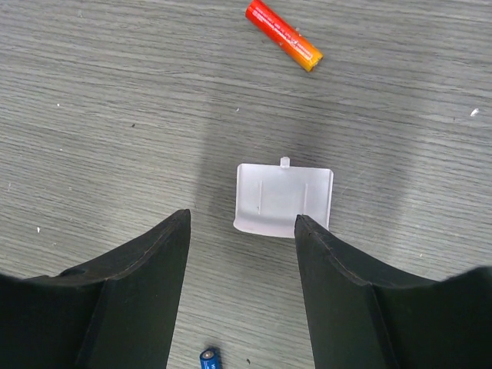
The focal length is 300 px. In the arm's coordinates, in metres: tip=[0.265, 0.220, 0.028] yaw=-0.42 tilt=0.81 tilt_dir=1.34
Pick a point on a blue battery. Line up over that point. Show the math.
Blue battery: pixel (209, 357)
Going straight down, the gripper lands at: (245, 217)
Offset right in the image: about -0.020 m
Offset up in the image: about -0.081 m
Image right, in the arm's axes = (cos(yaw), sin(yaw)) = (cos(-0.42), sin(-0.42)) = (0.913, -0.408)
Image up, in the arm's axes = (-sin(yaw), cos(yaw)) = (0.408, 0.913)
Move = offset right * image right + offset up * image up = -0.020 * (0.913, -0.408) + (-0.081) * (0.408, 0.913) = (-0.051, -0.066) m
Goal = tip + move = (0.265, 0.220) + (-0.051, -0.066) = (0.214, 0.154) m
Distance to move = sqrt((-0.051)^2 + (-0.066)^2) = 0.083 m
Lined up already (within 0.02 m)? 0.083 >= 0.02, so no
